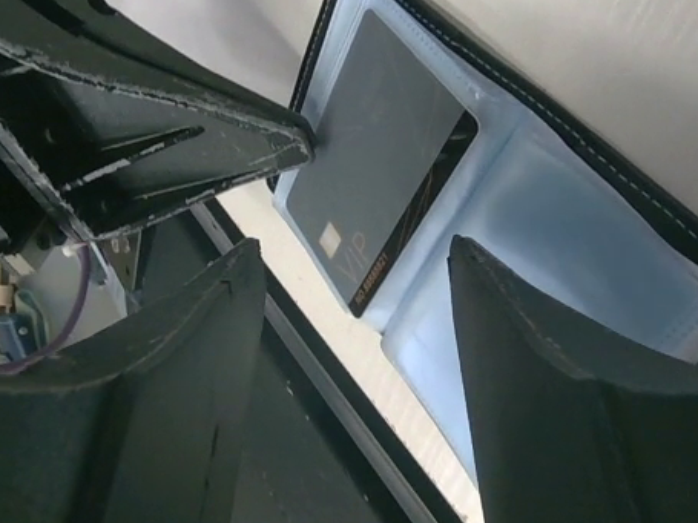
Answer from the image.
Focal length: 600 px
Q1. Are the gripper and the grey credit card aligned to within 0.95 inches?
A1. yes

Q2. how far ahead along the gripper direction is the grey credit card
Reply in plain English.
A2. Only counting the approach direction, the grey credit card is forward of the fingertip plane by 1.6 inches.

